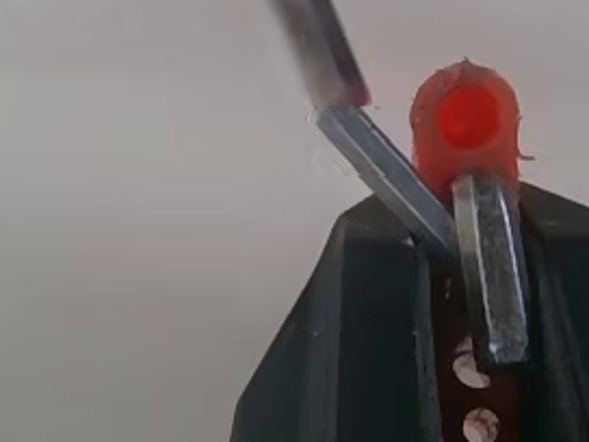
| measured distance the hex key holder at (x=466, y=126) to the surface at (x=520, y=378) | 24mm |
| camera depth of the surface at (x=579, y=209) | 81mm |
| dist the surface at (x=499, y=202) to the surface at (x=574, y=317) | 15mm |
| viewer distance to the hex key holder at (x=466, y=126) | 81mm |
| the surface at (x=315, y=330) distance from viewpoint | 70mm |
